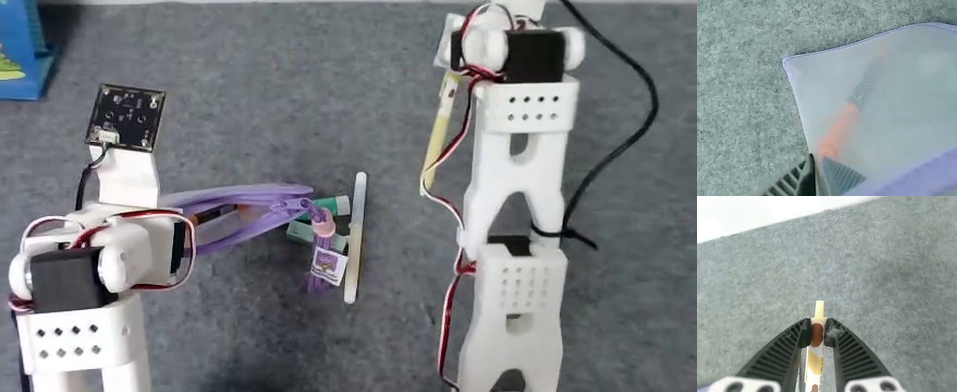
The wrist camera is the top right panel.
In this picture, how far from the camera is the surface at column 758, row 8?
A) 30cm
B) 42cm
C) 59cm
A

In this picture, how far from the camera is the surface at column 922, row 79?
A) 23cm
B) 36cm
A

In this picture, how far from the camera is the surface at column 876, row 36?
A) 18cm
B) 43cm
C) 28cm
C

In this picture, how far from the camera is the surface at column 829, row 13?
A) 42cm
B) 29cm
C) 61cm
B

In this picture, how far from the camera is the surface at column 843, row 1?
A) 43cm
B) 19cm
C) 29cm
D) 65cm
C

In this picture, how far from the camera is the surface at column 820, row 64?
A) 7cm
B) 27cm
C) 52cm
D) 14cm
B

Would you say the surface at column 742, row 122 lies more than 17cm from where the camera is?
A) No
B) Yes
B

Tell me the distance between the surface at column 820, row 64 and the surface at column 829, row 13.
A) 3cm
B) 5cm
B

